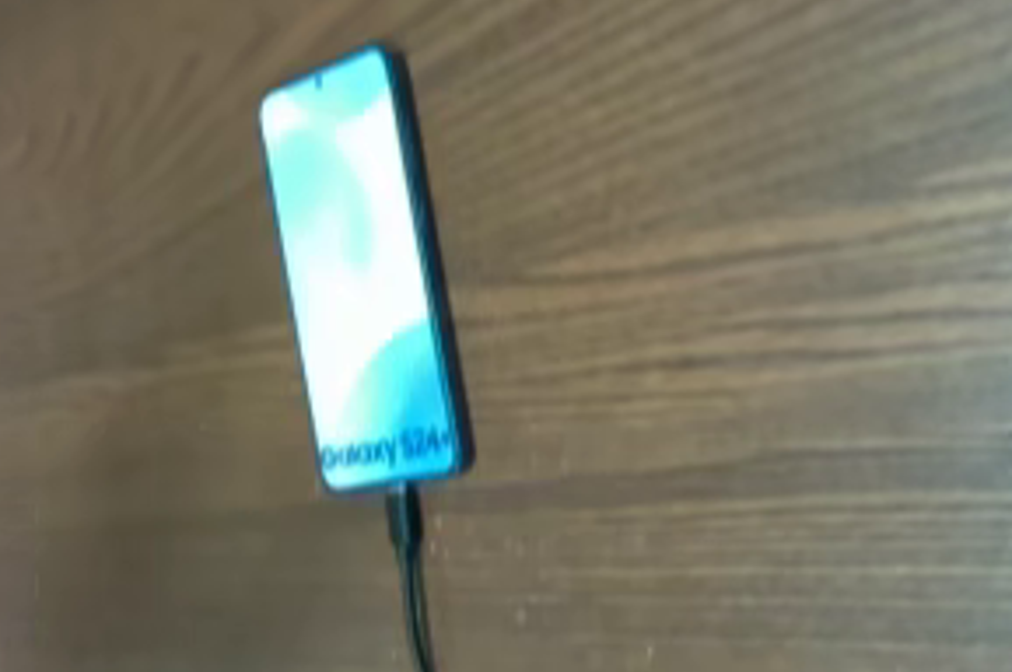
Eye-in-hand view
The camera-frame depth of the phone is 42.2 cm.
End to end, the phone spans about 15.6 cm.
